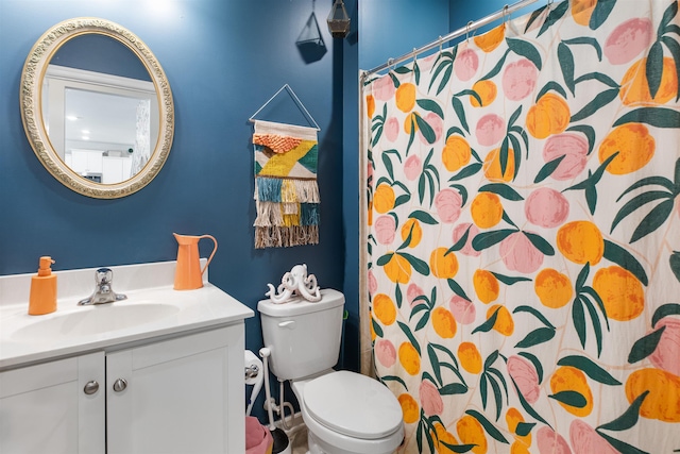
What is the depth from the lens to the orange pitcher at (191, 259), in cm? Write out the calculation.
Opposite edges: (193, 235), (193, 290)
Actual size across the line of sight ≈ 22.2 cm
Size in pixels = 290 - 235 = 55 px
Focal length ≈ 350 px
Depth = focal length * actual size / size in pixels = 350 * 22.2 / 55 = 141.3 cm
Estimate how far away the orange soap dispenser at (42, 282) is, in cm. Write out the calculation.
Opposite edges: (42, 256), (42, 314)
Actual size across the line of sight ≈ 18.8 cm
Size in pixels = 314 - 256 = 58 px
Depth = focal length * actual size / size in pixels = 350 * 18.8 / 58 = 113.4 cm
